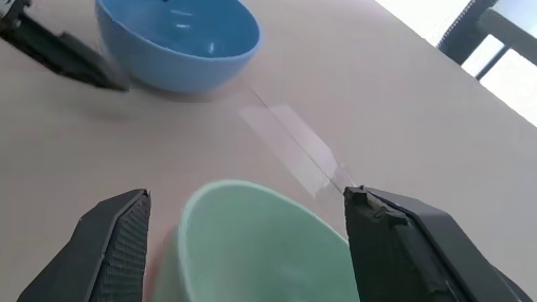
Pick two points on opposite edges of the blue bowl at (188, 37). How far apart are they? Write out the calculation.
Real size: about 11.8 cm
Edges: (95, 0), (248, 61)
Size in the image = sqrt((248 - 95)^2 + (61 - 0)^2) = 165 px
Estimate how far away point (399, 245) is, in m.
0.072
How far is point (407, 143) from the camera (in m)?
0.444
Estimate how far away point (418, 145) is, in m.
0.451
